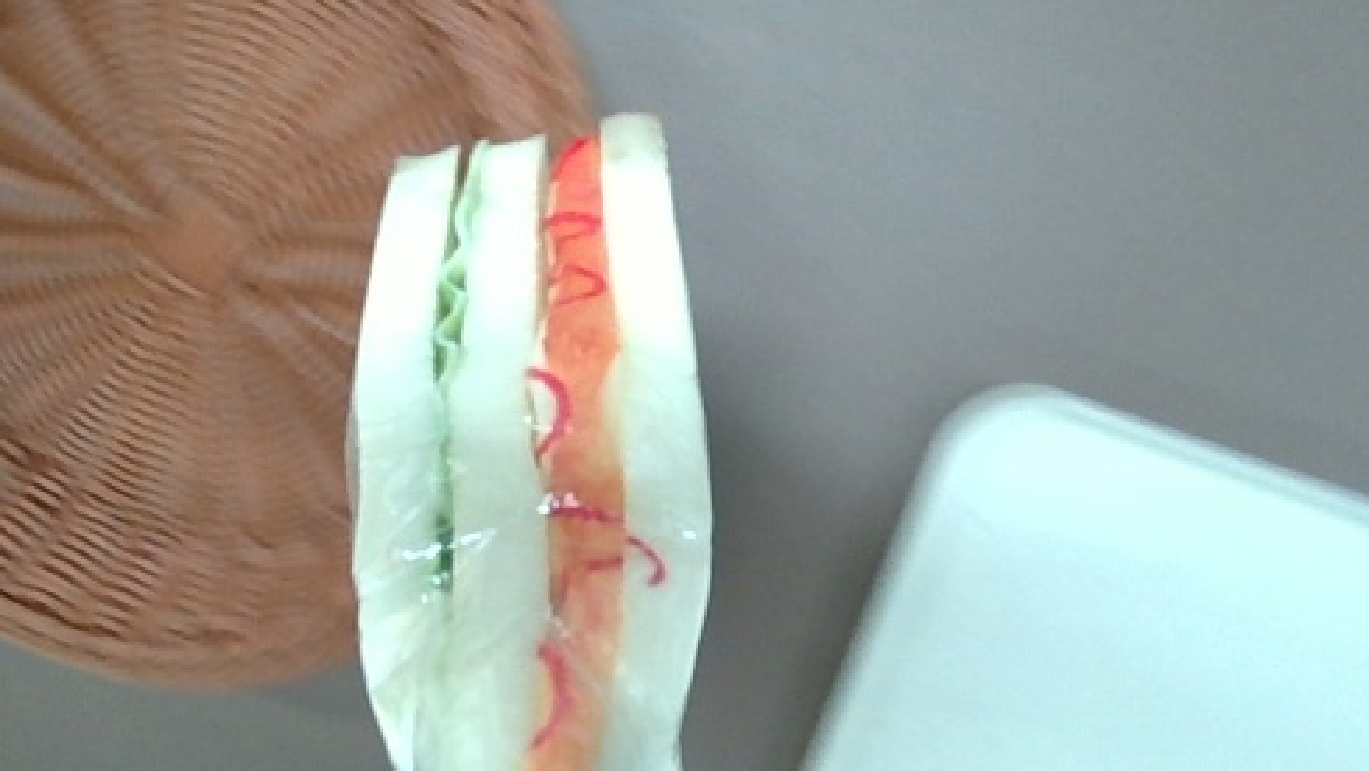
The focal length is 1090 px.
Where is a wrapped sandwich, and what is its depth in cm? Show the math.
Location: (532, 543)
Opposite edges: (359, 598), (708, 590)
Span in the image = √((708 - 359)² + (598 - 590)²) = 349 px
Actual span ≈ 4.5 cm
Depth = focal length · actual span / span in the image = 1090 · 4.5 / 349 = 14.1 cm
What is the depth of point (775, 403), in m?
0.39
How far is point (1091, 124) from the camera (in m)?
0.36
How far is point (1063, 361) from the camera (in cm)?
37.6
